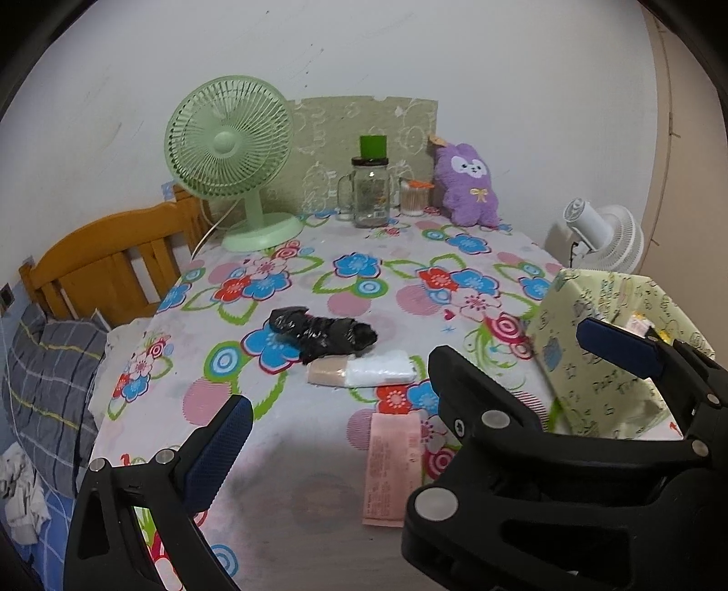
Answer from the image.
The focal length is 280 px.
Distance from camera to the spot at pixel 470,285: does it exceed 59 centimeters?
no

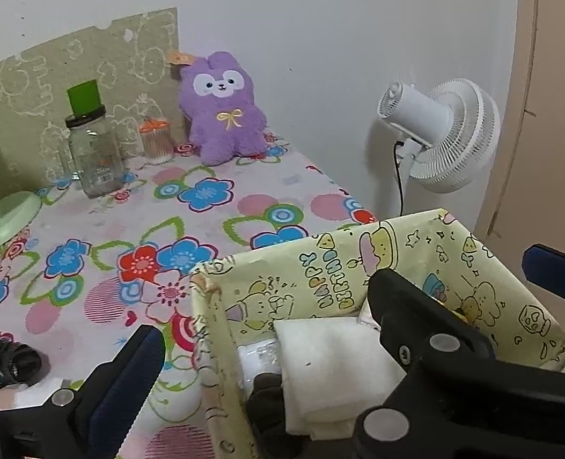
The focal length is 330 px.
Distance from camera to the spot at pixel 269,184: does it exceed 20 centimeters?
yes

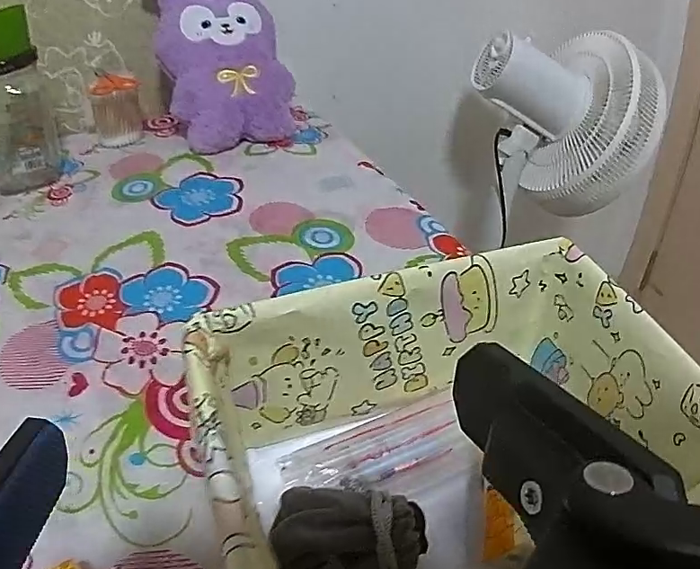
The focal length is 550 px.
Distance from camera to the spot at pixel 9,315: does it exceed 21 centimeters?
yes

